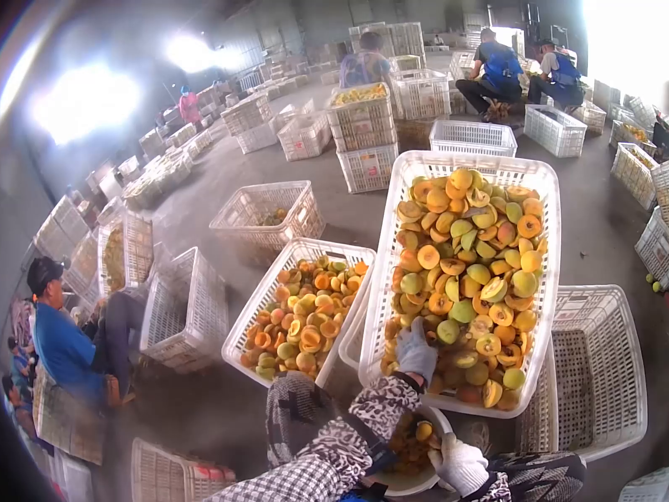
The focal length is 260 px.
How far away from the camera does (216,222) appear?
1.289 meters

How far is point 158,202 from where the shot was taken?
267.9 centimetres

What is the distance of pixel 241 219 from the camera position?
1474 mm

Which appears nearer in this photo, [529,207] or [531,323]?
[531,323]

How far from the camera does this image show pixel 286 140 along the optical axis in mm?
2039

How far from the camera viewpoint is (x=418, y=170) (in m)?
0.569

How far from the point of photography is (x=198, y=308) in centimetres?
96.5

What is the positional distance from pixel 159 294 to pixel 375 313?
1.209 metres

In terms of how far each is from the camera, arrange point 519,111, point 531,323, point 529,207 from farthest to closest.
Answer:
point 519,111 > point 529,207 > point 531,323

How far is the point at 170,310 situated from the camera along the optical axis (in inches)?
45.23

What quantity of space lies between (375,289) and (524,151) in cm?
203.0

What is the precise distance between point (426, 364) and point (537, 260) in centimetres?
29.6

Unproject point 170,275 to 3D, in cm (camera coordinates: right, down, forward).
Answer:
(-93.0, 12.5, 122.7)

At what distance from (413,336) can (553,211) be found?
0.380 meters

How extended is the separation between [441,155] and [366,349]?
42.7cm

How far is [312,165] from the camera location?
6.602 ft

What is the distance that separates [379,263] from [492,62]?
2.223 meters

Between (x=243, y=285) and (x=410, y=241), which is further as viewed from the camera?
(x=243, y=285)

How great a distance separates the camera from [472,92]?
1.694 meters

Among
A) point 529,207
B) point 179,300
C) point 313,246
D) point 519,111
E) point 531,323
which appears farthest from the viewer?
point 519,111

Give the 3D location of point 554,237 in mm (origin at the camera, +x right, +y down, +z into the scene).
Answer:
(406, -28, 348)

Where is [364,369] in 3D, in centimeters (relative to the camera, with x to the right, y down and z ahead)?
(5.7, 24.5, 48.9)
